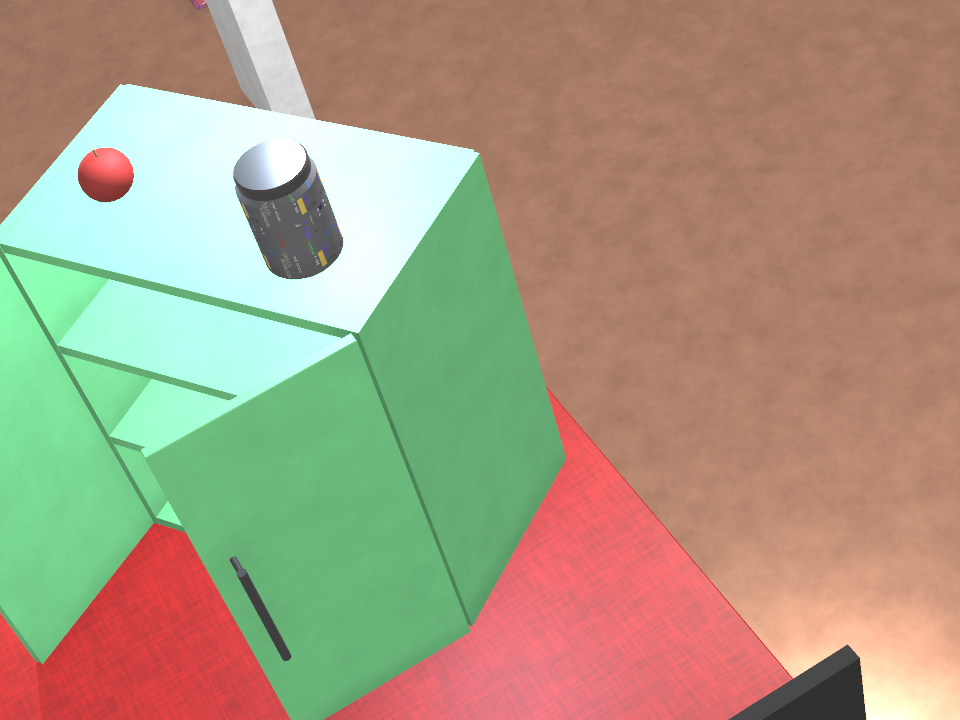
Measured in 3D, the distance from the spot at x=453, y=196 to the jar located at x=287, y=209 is 0.7 ft.
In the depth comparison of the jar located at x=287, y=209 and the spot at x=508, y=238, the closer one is the jar located at x=287, y=209.
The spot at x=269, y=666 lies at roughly 6.7 ft from the camera.
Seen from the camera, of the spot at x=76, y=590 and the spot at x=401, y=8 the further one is the spot at x=401, y=8.
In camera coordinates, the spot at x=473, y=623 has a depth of 7.2 ft.
